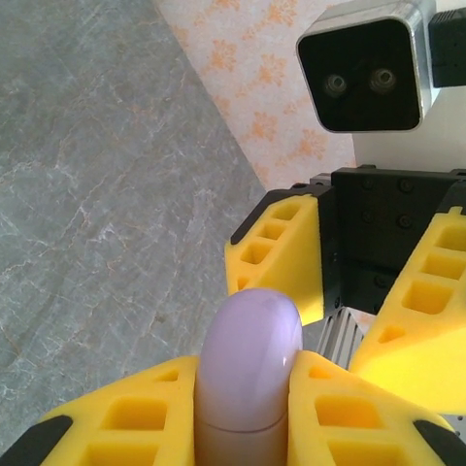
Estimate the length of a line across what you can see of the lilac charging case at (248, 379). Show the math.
Real size ≈ 1.8 cm
Endpoints: (197, 372), (288, 385)
Size in pixels = sqrt((288 - 197)^2 + (385 - 372)^2) = 92 px
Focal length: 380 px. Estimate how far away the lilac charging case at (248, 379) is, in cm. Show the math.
Distance from the camera = focal length * real size / size in pixels = 380 * 1.8 / 92 = 7.4 cm
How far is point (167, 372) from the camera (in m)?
0.079
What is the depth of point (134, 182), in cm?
42.5
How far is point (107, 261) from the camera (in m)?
0.358
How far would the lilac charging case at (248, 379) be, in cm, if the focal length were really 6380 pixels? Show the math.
Distance from the camera = focal length * real size / size in pixels = 6380 * 1.8 / 92 = 124.8 cm
